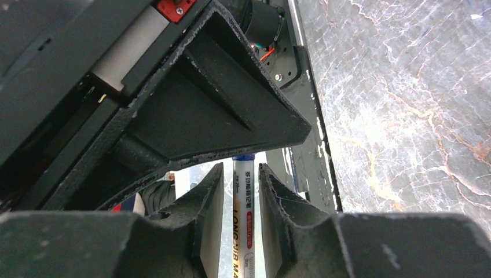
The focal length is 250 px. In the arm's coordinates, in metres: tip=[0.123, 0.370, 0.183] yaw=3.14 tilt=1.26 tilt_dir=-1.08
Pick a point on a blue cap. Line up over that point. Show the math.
Blue cap: pixel (246, 157)
Where the gripper would land: (387, 166)
Gap right in the image: about 0.024 m (measured in the arm's xy plane; from this camera angle, the point appears left of the landing spot)
Gap up in the image: about 0.005 m
Image right, in the arm's axes = (cos(yaw), sin(yaw)) = (cos(3.14), sin(3.14)) = (-1.000, 0.002)
Image up, in the arm's axes = (-sin(yaw), cos(yaw)) = (-0.002, -1.000)
Move = gap right * image right + gap up * image up = 0.024 * (-1.000, 0.002) + 0.005 * (-0.002, -1.000) = (-0.024, -0.005) m
Goal = tip + move = (0.123, 0.370) + (-0.024, -0.005) = (0.099, 0.365) m
Length of the move = sqrt((-0.024)^2 + (-0.005)^2) = 0.025 m
Lined up before moving (within 0.02 m)? 0.025 >= 0.02, so no
